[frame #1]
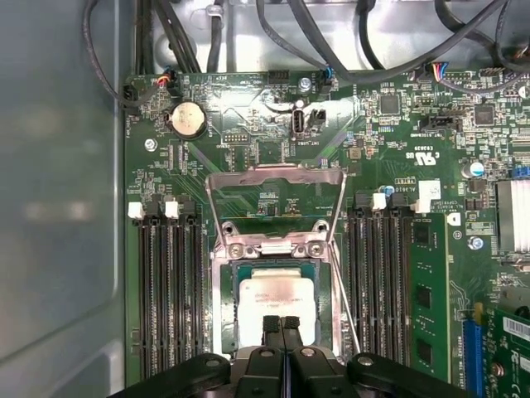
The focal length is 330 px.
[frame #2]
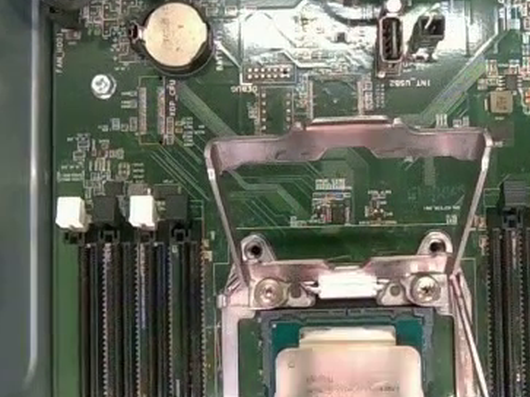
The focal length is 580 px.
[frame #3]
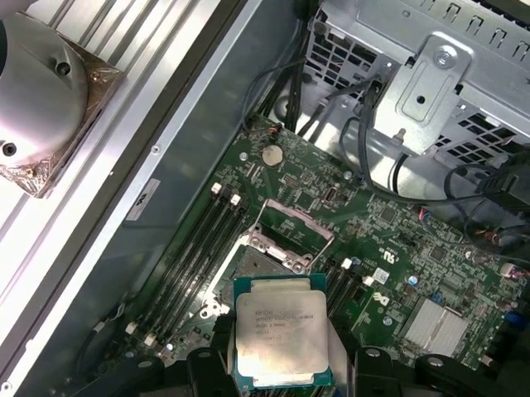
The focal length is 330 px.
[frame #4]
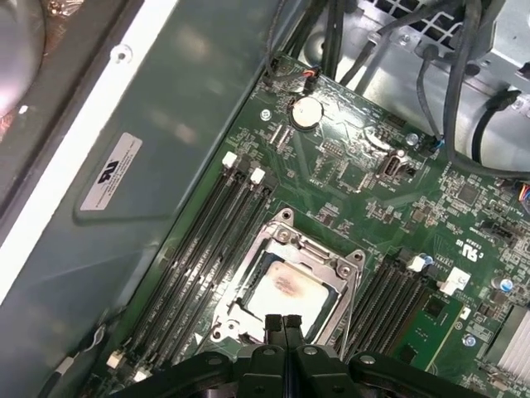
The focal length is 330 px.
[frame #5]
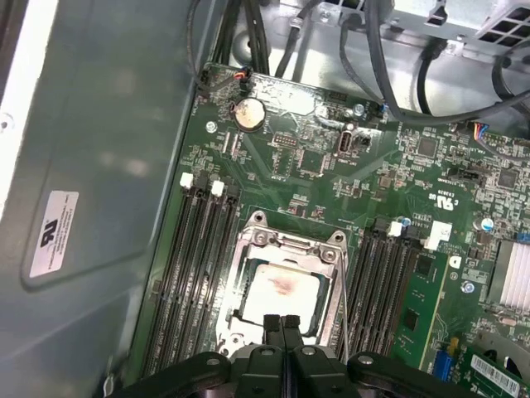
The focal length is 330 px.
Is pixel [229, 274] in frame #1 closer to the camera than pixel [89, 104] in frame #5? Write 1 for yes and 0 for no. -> 0
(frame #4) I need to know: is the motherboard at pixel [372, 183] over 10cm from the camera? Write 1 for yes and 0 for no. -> 1
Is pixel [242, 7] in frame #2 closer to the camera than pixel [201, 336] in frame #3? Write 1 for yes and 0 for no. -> 1
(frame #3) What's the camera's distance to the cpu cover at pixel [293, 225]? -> approx. 31.1cm
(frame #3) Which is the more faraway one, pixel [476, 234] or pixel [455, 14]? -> pixel [476, 234]
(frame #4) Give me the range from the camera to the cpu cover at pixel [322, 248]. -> approx. 21.7cm
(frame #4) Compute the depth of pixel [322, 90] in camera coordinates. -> approx. 22.4cm
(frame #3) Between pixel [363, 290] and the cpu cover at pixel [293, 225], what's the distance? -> approx. 8.4cm
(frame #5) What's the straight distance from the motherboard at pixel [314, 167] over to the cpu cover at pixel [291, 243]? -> approx. 5.4cm
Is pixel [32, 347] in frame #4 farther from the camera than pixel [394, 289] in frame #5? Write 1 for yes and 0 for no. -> 0
